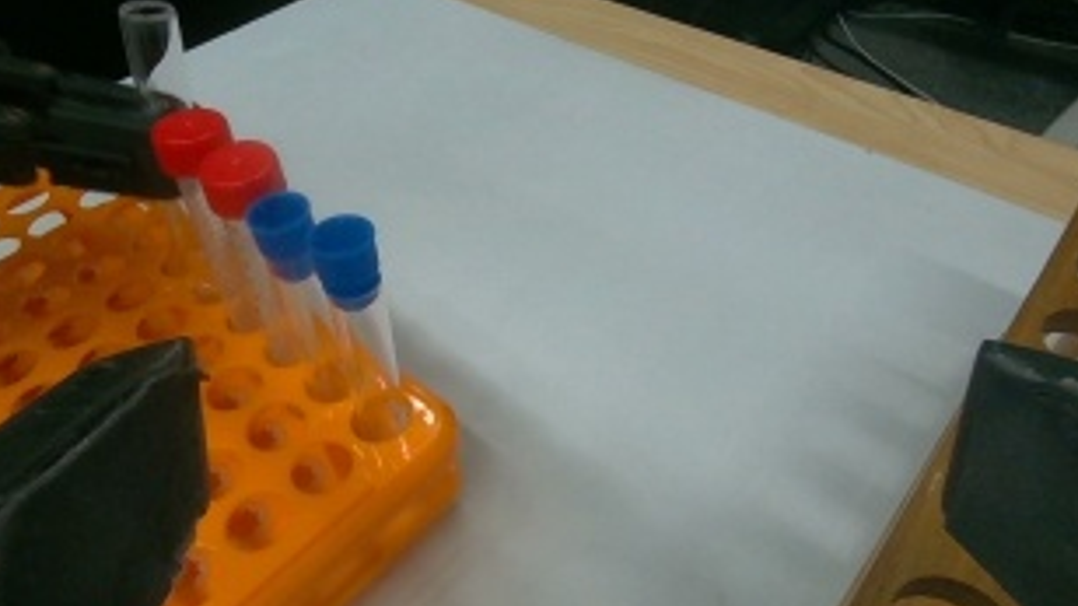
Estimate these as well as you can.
Operator: Which side should I shove the orange rack located at x=61, y=281 from, right or left, so it slides out of the frame across the closer side edge?
Robot: right
Operator: If a marble started at the orange rack located at x=61, y=281 and rolled straight toward the left edge of the photo, would it cross the photo's centre line?
Robot: no
Operator: From the viewpoint of someone looking out from the camera, is the blue cap located at x=344, y=246 on their right or left?
Robot: left
